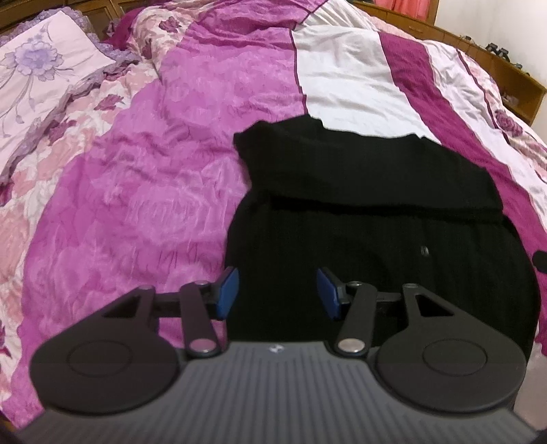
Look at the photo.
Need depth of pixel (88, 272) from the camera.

Approximately 20.2cm

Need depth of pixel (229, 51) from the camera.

Approximately 73.3cm

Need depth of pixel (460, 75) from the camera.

Approximately 63.9cm

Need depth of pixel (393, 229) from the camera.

Approximately 27.4cm

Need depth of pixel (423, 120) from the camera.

Approximately 51.3cm

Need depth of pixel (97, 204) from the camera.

Approximately 26.7cm

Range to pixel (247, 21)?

Approximately 78.5cm

